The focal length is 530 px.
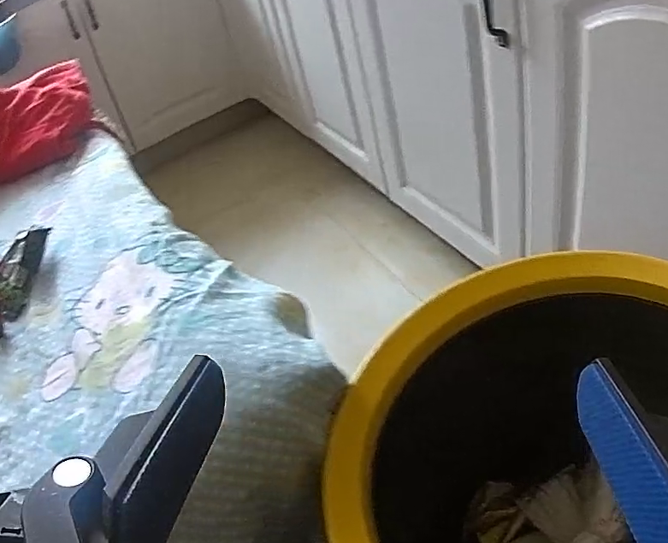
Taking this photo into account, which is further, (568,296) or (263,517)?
(568,296)

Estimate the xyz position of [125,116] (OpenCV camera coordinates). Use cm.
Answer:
(-67.1, -47.0, 151.7)

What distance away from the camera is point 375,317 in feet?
3.337

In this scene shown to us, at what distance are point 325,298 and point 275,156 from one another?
607 mm

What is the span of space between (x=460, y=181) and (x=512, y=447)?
50.7 centimetres

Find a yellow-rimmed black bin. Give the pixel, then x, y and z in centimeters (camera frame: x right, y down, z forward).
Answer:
(577, 335), at (16.3, 4.6, 32.5)

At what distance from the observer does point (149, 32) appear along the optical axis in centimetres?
139.8

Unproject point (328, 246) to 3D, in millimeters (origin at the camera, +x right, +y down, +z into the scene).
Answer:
(-12, -56, 1191)

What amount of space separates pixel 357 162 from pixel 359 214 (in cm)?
13.4

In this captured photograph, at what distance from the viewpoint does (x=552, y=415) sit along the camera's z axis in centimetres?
37.8

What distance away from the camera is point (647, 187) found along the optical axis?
0.467 metres

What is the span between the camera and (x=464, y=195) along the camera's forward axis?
0.820m

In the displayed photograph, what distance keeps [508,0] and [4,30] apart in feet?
4.210

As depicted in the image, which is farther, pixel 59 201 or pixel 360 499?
pixel 59 201

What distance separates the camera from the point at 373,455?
26.5cm

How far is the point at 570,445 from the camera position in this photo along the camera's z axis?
389 mm

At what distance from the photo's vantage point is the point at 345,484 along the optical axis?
24.4 centimetres

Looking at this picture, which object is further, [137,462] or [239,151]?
[239,151]
